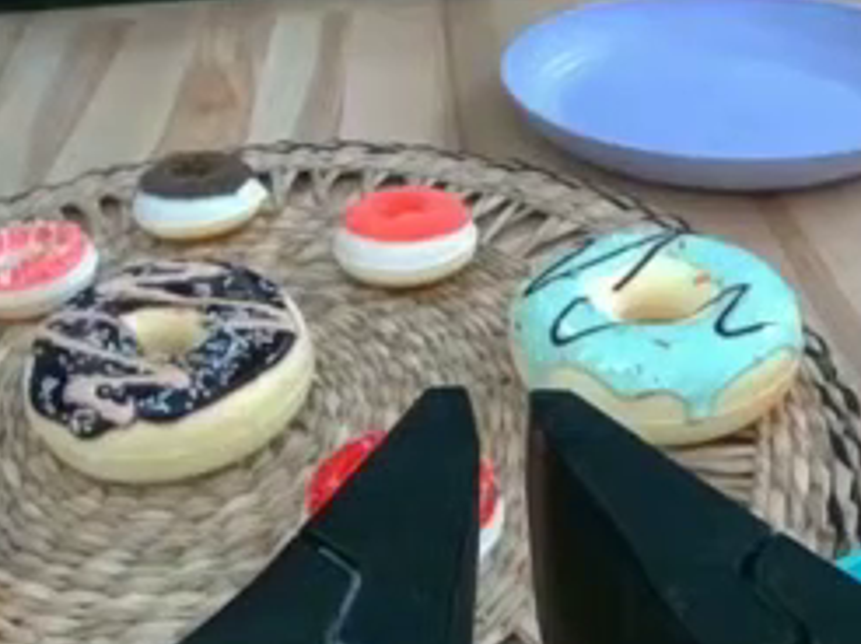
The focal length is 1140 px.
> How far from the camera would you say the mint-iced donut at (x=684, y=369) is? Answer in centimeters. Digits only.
30.0
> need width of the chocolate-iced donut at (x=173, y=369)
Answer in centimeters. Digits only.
7.7
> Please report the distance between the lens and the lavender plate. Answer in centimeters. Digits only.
53.2
